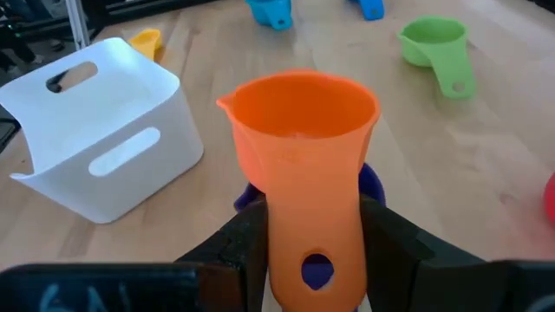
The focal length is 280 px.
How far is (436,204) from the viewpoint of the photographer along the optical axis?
0.21 m

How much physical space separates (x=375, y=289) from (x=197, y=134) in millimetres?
234

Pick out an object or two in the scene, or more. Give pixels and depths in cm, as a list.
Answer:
- orange measuring cup [298,113]: 17.4 cm

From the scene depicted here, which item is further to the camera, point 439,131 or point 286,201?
point 439,131

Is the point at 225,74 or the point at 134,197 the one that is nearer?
the point at 134,197

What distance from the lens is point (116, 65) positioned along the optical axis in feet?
1.14

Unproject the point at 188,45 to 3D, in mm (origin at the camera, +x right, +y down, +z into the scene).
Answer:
(-155, -194, 480)

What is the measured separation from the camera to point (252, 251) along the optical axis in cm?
6.9

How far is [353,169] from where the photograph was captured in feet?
0.33

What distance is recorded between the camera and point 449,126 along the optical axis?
0.26 metres

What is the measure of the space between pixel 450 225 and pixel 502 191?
0.05 metres

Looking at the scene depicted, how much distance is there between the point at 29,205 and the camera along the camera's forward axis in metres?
0.29

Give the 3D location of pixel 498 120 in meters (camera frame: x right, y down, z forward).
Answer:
(0.199, -0.035, 0.252)

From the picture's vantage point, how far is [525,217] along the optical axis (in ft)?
0.63

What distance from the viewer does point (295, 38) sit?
42.7 cm

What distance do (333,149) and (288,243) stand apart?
3.8 centimetres

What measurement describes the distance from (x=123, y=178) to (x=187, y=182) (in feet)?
0.18

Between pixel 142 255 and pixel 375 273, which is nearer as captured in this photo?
pixel 375 273
